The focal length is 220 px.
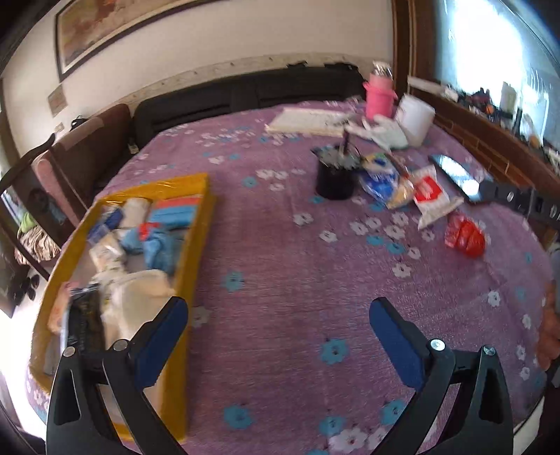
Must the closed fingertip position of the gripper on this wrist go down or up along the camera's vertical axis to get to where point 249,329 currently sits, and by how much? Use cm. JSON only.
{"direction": "down", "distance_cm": 4.7}

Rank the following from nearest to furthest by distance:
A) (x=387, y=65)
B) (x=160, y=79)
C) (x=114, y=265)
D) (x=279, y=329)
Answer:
(x=279, y=329)
(x=114, y=265)
(x=387, y=65)
(x=160, y=79)

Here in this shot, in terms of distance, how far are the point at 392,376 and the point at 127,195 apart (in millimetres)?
423

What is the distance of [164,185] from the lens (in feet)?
0.957

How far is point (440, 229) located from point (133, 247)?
407 millimetres

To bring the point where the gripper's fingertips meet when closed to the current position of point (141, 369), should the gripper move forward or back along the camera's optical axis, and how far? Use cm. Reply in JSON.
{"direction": "back", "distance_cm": 7.6}

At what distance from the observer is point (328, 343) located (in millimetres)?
160

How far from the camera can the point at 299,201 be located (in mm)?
291

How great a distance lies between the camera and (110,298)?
16.6 centimetres

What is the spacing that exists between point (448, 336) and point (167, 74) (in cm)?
205.0

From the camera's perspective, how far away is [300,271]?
214 millimetres

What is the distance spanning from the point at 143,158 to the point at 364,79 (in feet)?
5.300

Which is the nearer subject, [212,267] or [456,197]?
[212,267]

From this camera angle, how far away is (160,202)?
288mm

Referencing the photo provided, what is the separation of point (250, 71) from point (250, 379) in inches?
71.51

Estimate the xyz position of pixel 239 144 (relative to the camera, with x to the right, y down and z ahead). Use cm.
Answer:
(-8.8, -20.4, 44.8)

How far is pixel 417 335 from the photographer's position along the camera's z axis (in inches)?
2.65

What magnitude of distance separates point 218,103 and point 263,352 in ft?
5.162

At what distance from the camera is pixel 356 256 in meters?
0.220

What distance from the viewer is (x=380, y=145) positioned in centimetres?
38.4

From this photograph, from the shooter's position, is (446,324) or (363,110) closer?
(446,324)

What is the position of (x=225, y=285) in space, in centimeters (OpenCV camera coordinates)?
(-5.4, 5.0, 20.7)

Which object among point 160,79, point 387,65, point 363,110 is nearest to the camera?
point 387,65

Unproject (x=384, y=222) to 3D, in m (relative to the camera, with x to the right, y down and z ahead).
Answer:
(0.134, -0.017, 0.251)

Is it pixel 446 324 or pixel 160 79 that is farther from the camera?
pixel 160 79

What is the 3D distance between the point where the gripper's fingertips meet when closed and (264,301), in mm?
69

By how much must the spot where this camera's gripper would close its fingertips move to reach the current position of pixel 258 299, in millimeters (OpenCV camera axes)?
(-19, 25, 65)
